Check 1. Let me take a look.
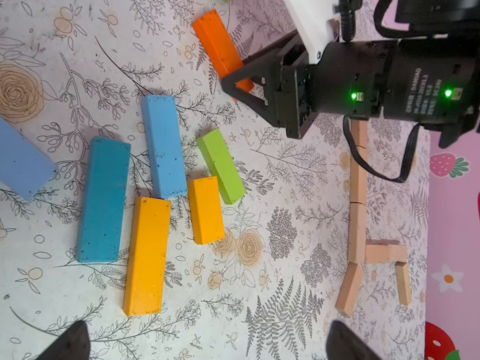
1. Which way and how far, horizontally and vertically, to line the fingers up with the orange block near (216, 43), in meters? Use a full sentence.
The alignment correction needed for the orange block near (216, 43) in the tool frame is 0.006 metres to the right and 0.073 metres up.
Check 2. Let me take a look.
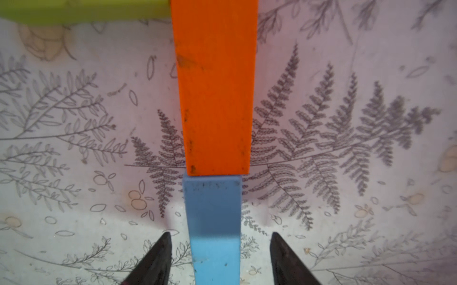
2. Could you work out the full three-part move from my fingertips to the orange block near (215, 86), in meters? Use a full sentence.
Relative to the gripper's fingertips, the orange block near (215, 86) is positioned 0.003 metres to the left, 0.081 metres up and 0.001 metres back.
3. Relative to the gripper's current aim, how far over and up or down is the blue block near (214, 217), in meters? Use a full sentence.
For a straight-on approach to the blue block near (214, 217), shift the end effector 0.004 metres to the left and 0.024 metres up.
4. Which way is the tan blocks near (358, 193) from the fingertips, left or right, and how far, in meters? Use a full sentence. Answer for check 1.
Relative to the jaws, the side-to-side position of the tan blocks near (358, 193) is 0.242 metres to the right.
